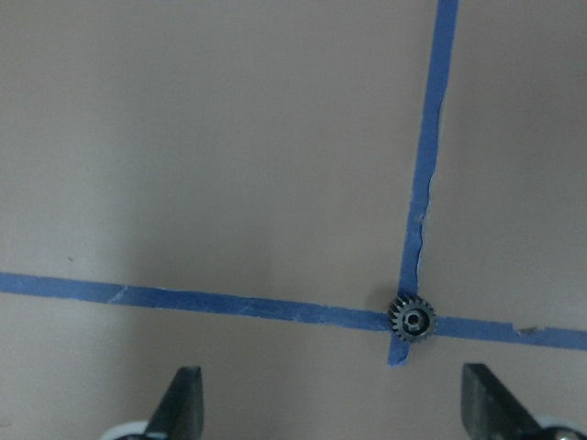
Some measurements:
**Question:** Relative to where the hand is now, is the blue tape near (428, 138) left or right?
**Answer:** right

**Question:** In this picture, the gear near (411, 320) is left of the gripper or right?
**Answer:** right

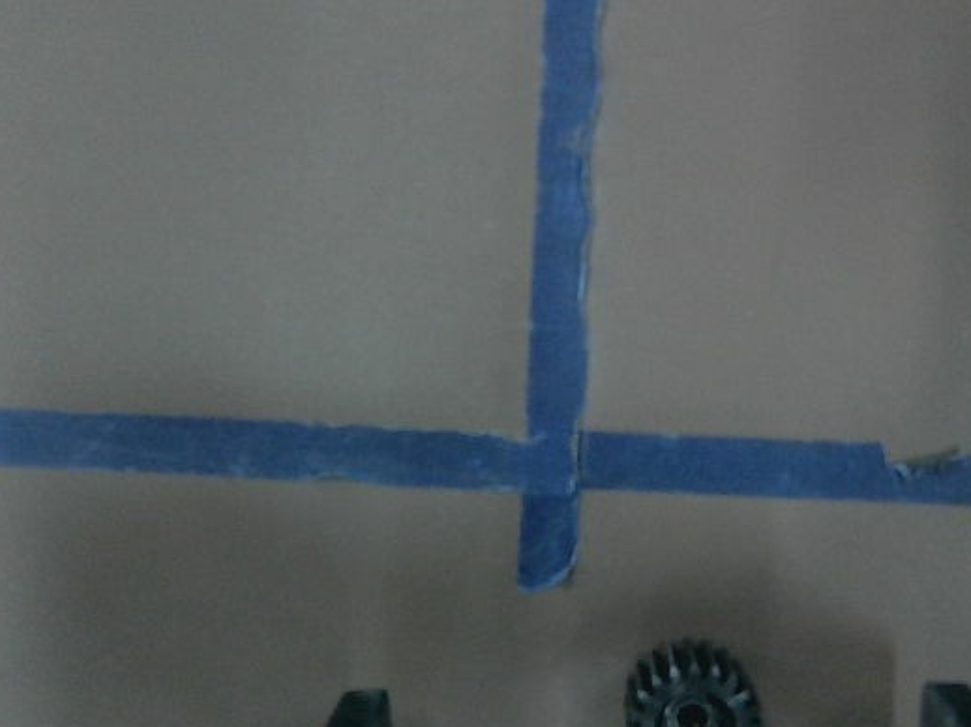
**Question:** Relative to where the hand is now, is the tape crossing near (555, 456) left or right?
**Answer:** left

